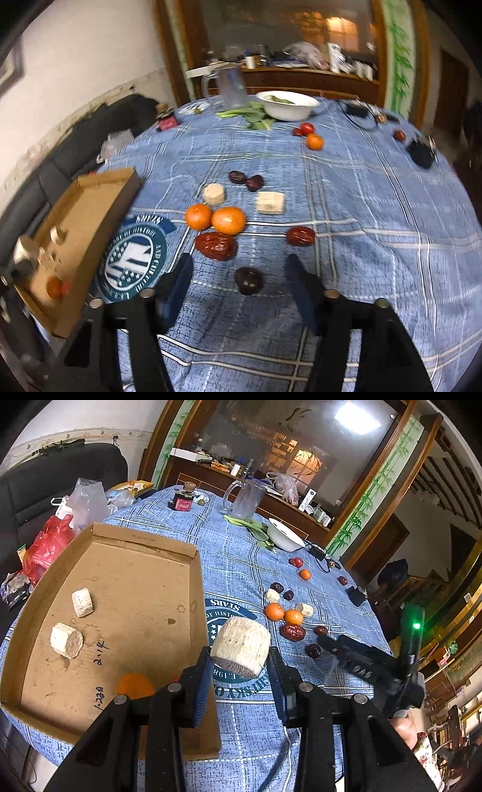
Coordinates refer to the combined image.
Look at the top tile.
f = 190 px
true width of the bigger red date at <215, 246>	3 cm
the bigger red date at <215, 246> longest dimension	4 cm
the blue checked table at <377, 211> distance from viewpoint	19 cm
